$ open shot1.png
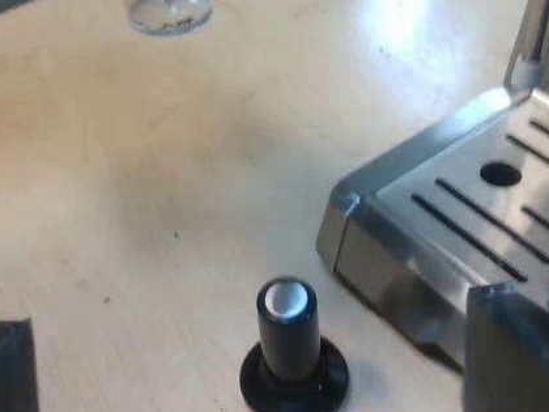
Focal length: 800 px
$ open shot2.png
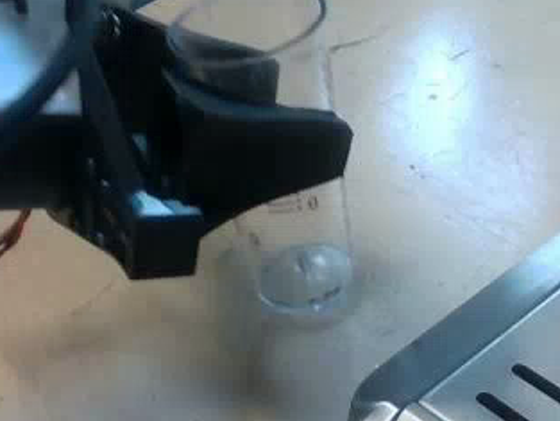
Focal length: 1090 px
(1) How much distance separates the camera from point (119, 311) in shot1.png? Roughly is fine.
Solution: Roughly 41 cm from the viewpoint.
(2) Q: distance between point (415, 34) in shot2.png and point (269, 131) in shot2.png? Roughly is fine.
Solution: Around 28 cm, point to point.
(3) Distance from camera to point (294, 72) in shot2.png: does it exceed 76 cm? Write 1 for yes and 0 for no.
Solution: 0
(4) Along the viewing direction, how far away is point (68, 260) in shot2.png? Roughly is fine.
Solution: 49 cm from the camera.
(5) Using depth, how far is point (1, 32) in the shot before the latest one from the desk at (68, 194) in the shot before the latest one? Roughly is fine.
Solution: Around 20 cm, point to point.
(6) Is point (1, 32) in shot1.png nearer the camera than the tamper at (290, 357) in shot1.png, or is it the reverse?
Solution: The tamper at (290, 357) in shot1.png, I think.
